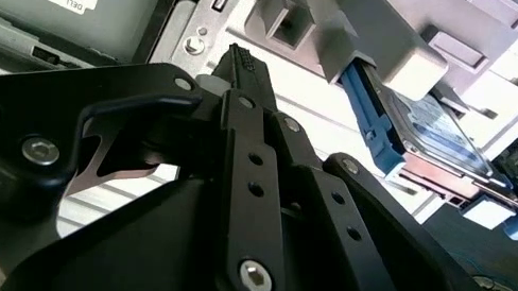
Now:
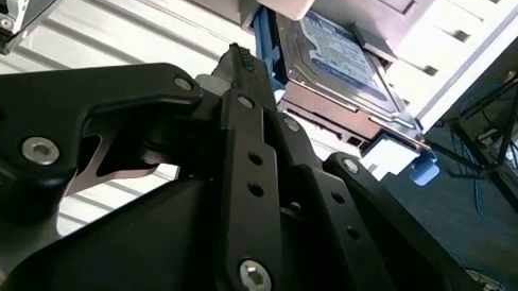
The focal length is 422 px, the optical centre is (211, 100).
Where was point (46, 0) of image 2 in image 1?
hidden
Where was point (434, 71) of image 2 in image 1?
[494, 115]
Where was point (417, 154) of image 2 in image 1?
[513, 213]
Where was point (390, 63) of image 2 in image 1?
[462, 114]
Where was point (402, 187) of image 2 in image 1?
hidden
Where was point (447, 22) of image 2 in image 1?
[510, 72]
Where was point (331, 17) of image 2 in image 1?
hidden
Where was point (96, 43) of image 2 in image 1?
hidden
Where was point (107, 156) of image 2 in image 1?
on the gripper
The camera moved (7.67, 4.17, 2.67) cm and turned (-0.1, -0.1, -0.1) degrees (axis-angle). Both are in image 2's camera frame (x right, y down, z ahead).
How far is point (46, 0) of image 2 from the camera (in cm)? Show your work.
Same point in image 1: hidden, so can't triangulate
Depth by eye ≈ 24.6 cm
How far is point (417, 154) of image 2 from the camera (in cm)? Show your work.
Same point in image 1: (513, 213)
Lens distortion: too large to triangulate
Depth by eye ≈ 24.2 cm
